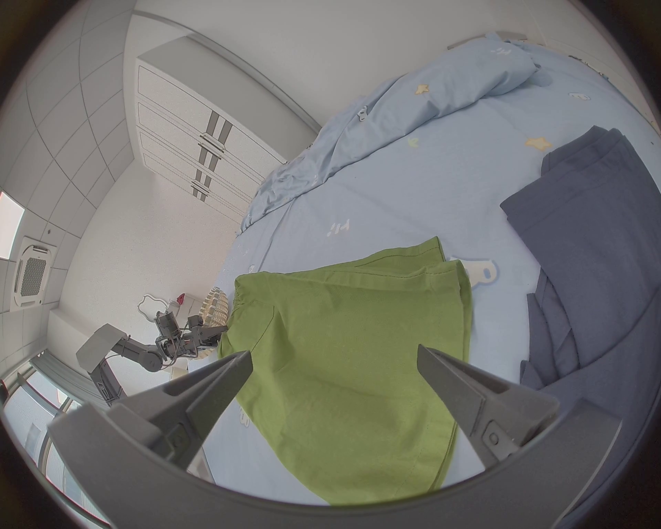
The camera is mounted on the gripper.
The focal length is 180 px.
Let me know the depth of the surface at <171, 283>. 226.5 cm.
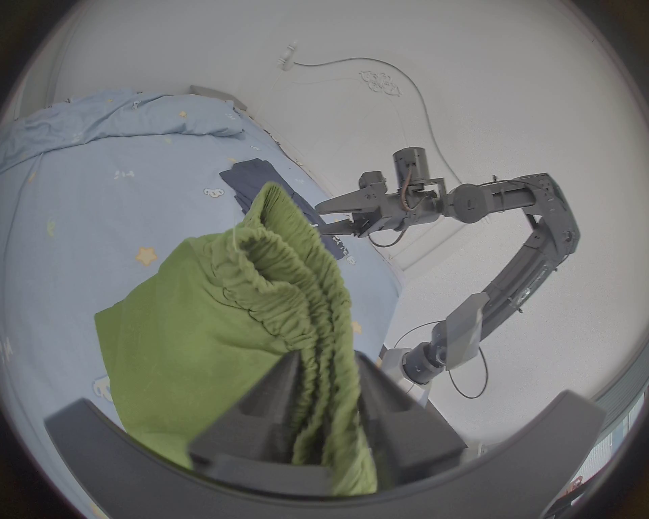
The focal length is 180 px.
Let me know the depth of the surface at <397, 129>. 57.9 cm.
